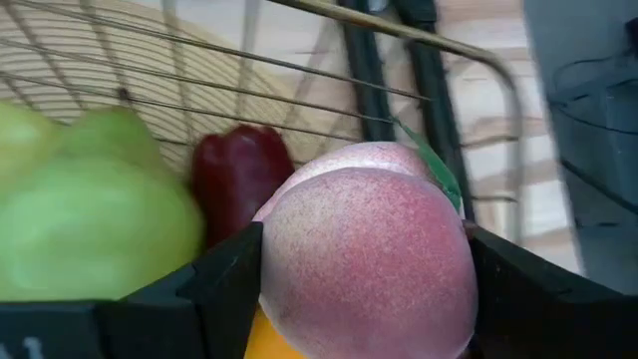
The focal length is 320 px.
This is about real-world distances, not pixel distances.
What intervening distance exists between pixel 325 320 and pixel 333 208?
0.03 meters

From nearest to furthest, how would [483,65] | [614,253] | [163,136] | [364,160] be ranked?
[364,160], [163,136], [483,65], [614,253]

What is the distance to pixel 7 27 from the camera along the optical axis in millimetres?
199

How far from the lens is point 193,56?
0.750 feet

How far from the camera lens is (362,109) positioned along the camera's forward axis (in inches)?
10.15

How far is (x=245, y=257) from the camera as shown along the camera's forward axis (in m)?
0.08

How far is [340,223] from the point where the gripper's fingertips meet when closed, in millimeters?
27

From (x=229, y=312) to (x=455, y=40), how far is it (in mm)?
295

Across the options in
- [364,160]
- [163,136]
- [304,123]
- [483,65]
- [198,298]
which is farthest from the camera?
[483,65]

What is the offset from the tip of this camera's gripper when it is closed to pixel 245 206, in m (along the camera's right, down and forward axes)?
(-0.049, -0.006, 0.053)

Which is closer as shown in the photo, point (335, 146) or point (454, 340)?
point (454, 340)

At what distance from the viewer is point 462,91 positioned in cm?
28.5

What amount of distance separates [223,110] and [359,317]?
7.43 inches

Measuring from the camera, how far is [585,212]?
44.32 inches

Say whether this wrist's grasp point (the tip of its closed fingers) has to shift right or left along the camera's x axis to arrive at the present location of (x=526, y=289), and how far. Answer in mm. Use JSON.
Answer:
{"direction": "right", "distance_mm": 31}

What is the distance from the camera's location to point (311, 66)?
255 millimetres

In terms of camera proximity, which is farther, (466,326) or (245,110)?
(245,110)

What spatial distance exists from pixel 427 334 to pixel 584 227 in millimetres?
1366

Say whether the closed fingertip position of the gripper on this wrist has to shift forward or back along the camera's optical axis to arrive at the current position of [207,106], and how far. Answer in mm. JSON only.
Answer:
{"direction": "forward", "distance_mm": 118}

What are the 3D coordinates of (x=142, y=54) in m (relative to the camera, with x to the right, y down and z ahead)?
(-0.123, -0.086, 0.218)

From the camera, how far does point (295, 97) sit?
248mm

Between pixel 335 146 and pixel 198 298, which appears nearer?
pixel 198 298

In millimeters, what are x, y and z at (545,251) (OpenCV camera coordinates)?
(205, 65, 296)

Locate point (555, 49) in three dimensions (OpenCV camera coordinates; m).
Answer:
(0.838, -0.474, 1.158)

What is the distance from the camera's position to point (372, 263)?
3.21 inches

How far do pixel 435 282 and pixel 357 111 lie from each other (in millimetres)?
200

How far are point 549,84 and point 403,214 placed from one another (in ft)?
4.46
